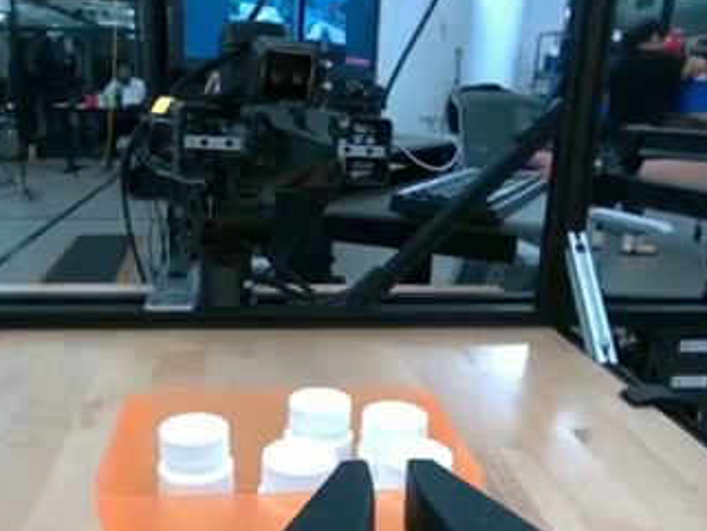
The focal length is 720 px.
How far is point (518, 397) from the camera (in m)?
0.589
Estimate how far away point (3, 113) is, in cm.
412.7
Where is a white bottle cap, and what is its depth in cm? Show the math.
Position in the image: (318, 406)
Opposite edges: (289, 413), (351, 413)
Apparent size = 351 - 289 = 62 px
Actual size: about 3.4 cm
Distance from the camera = focal length * actual size / apparent size = 720 * 3.4 / 62 = 39.5 cm
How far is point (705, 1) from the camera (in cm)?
355.5
